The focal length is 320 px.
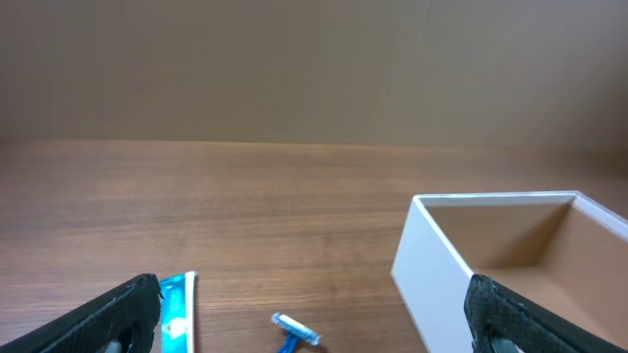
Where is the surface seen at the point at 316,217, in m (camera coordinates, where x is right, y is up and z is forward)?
(0.002, -0.053, 0.426)

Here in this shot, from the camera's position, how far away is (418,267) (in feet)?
0.927

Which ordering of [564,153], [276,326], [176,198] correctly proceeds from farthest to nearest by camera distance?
[564,153] > [176,198] > [276,326]

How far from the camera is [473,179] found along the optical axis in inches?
21.90

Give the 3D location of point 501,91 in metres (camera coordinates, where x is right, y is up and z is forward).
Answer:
(0.369, 0.169, 0.623)

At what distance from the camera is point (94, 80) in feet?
1.709

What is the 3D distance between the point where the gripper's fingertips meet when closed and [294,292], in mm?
233

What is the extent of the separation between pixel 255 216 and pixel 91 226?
0.191m

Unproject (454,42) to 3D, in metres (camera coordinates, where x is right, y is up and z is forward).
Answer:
(0.249, 0.239, 0.562)

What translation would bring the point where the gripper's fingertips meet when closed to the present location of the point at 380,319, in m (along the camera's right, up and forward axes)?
(0.062, -0.098, 0.200)

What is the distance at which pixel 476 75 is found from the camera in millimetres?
599

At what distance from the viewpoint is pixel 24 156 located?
1.630 ft

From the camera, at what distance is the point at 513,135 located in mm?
683

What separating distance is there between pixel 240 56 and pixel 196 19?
84 mm

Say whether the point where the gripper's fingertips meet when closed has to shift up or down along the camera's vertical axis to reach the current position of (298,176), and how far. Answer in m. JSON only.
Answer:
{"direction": "up", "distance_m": 0.036}

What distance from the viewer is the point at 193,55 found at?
0.521m

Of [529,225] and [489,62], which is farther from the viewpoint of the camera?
[489,62]

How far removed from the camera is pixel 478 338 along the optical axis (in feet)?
0.288

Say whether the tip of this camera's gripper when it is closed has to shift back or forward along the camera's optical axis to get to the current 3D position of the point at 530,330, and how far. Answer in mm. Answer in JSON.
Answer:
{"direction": "back", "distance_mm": 28}

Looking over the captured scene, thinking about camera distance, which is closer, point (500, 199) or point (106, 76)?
point (500, 199)

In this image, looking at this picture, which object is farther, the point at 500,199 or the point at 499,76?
the point at 499,76

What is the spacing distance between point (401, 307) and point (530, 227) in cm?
16.5

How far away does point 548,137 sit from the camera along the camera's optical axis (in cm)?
69.7

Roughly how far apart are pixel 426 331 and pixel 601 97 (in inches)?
27.67

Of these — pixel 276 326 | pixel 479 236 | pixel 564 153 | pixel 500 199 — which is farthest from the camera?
pixel 564 153

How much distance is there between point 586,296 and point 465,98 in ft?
1.352

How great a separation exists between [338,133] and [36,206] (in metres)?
0.474
